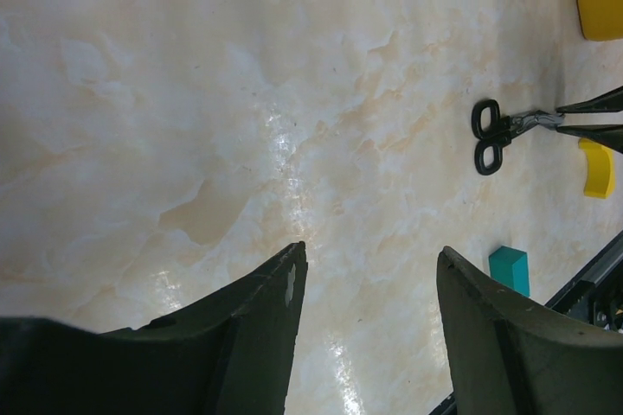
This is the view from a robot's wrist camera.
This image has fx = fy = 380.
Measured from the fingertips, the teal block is 23.0 cm away.
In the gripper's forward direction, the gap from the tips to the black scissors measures 18.0 cm.
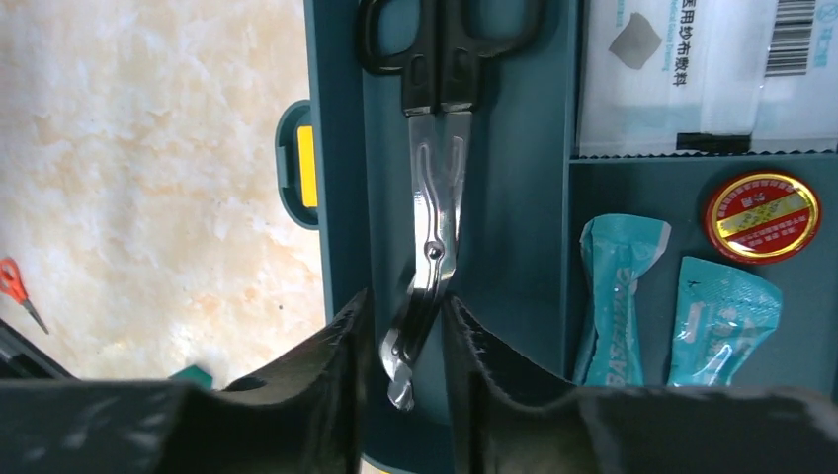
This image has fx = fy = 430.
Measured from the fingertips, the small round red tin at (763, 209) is 10.6 cm away.
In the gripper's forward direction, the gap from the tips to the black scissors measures 5.0 cm.
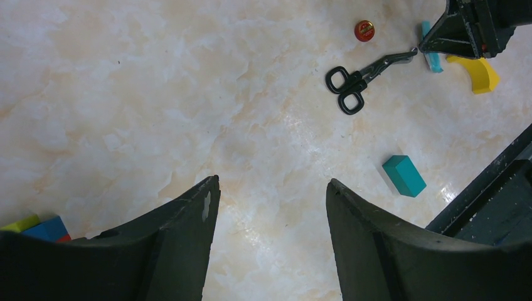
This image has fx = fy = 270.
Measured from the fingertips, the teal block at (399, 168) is 24.6 cm away.
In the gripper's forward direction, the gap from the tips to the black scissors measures 20.8 cm.
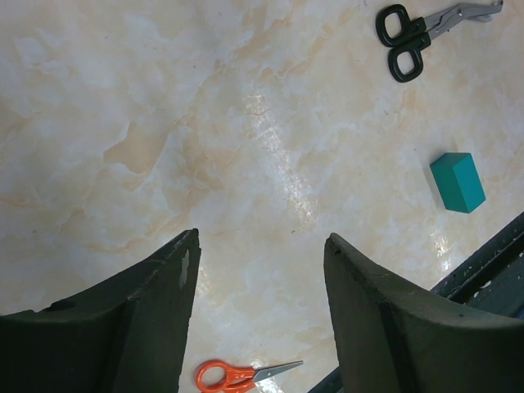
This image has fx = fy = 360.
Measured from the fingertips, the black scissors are 25.8 cm away.
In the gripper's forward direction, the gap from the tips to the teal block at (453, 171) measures 13.2 cm.
